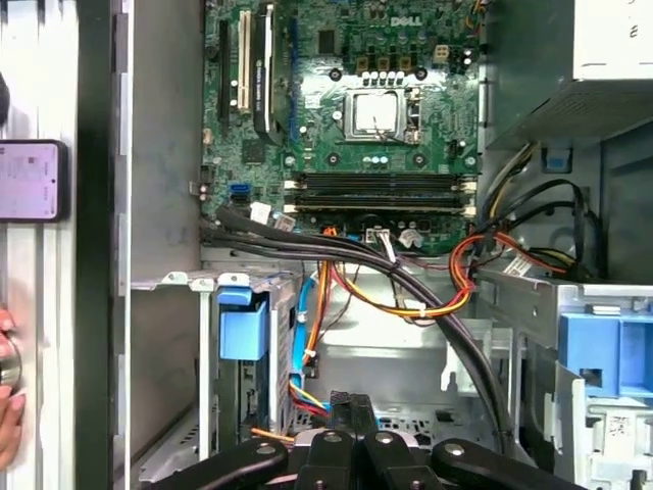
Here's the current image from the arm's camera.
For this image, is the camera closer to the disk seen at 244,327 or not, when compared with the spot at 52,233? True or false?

True.

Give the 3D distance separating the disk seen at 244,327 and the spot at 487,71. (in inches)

11.8 inches.

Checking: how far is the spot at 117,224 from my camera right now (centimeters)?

21.6 centimeters.

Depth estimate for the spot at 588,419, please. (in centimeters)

20.0 centimeters.

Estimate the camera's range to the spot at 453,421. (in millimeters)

359 millimeters.

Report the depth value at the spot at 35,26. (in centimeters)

39.6 centimeters.

